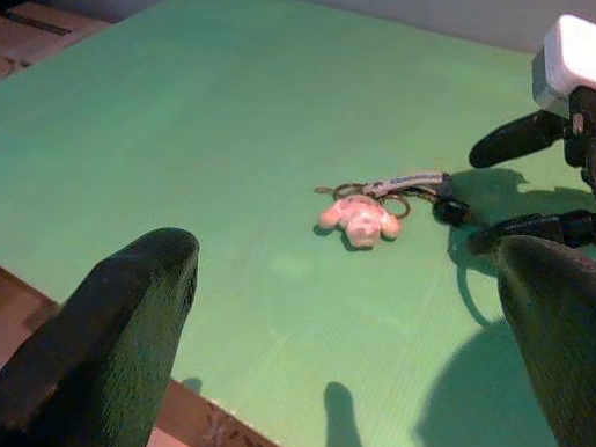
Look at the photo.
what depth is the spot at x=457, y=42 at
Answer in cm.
Roughly 50.8 centimetres from the viewpoint.
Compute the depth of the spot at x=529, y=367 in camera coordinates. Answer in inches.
Roughly 3.5 inches.
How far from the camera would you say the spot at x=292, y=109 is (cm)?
Maybe 42.1 centimetres.
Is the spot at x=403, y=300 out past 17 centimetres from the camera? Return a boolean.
true
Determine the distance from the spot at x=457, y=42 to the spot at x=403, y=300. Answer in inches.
Just about 13.7 inches.
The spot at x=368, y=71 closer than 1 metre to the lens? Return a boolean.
true
